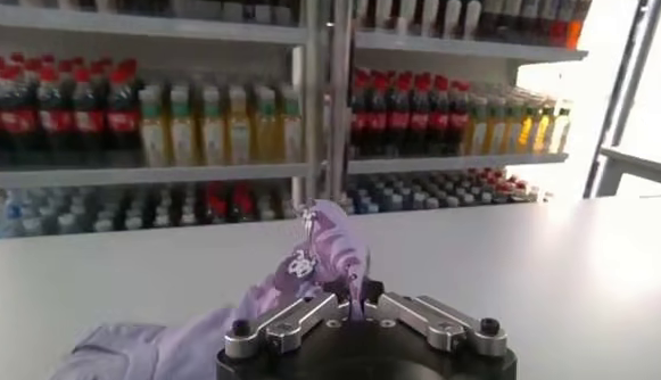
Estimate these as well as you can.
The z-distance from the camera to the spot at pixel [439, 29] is 44.2 in.
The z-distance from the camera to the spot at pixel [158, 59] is 47.2 in.
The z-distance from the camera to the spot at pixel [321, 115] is 39.1 in.
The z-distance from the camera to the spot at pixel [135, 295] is 14.5 in.
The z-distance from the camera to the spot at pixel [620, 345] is 13.4 in.
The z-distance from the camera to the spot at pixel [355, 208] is 48.7 in.
